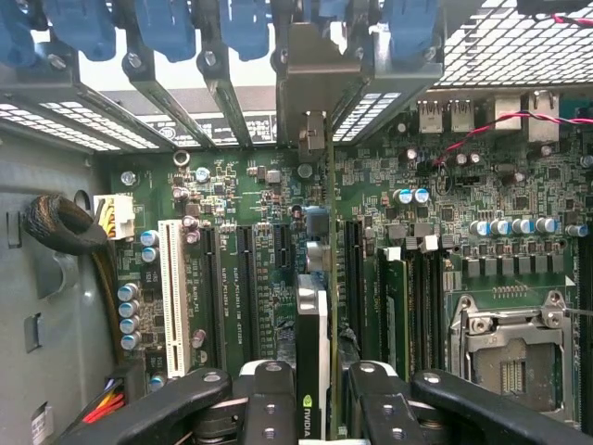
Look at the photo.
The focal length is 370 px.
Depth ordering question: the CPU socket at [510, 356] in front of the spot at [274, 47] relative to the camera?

No.

